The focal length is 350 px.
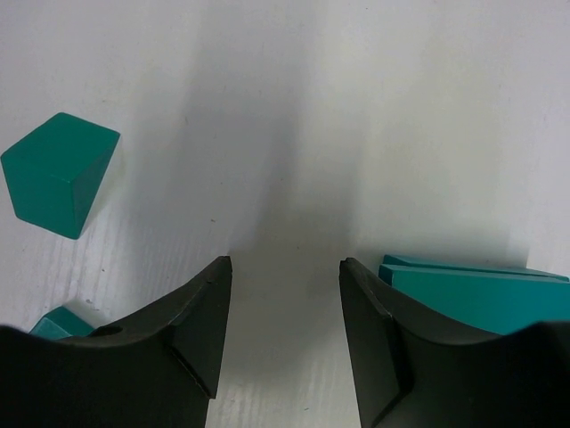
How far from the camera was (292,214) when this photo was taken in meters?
0.16

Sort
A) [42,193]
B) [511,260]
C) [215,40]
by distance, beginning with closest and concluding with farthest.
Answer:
[42,193], [215,40], [511,260]

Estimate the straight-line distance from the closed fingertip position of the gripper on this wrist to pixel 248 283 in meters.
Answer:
0.02

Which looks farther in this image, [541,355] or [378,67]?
[378,67]

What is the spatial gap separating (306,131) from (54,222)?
0.362 ft

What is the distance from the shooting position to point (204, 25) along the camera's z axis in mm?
149

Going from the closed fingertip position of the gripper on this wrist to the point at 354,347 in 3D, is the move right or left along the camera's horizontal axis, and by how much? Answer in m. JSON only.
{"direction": "right", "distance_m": 0.024}

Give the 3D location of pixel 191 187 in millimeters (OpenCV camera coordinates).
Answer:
(-43, -13, 150)

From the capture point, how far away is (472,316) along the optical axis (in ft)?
0.42

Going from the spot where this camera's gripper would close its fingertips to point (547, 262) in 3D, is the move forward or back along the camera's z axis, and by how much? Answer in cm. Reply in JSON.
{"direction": "forward", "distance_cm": 2.3}

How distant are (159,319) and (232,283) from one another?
6.7cm

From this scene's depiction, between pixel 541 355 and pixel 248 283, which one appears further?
pixel 248 283

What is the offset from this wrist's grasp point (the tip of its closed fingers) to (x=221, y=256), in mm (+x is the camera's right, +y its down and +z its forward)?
(-28, -5, 3)

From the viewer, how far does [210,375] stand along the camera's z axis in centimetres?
10.9

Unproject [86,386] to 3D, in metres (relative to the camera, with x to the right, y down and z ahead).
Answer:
(-0.029, 0.024, 0.049)

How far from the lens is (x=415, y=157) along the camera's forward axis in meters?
0.16

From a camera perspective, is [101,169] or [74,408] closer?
[74,408]

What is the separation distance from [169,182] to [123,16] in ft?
0.23

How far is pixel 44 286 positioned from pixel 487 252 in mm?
199

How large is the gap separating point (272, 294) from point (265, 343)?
0.073ft

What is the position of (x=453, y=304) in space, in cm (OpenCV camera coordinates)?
(5.9, 3.1, 12.8)

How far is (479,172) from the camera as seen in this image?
166 mm

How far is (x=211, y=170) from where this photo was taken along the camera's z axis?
151 mm

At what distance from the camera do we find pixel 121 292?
0.15 meters

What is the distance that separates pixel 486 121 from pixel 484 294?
0.09 meters

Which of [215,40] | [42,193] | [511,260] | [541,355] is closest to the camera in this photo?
[541,355]

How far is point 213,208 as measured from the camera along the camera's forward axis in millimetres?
151
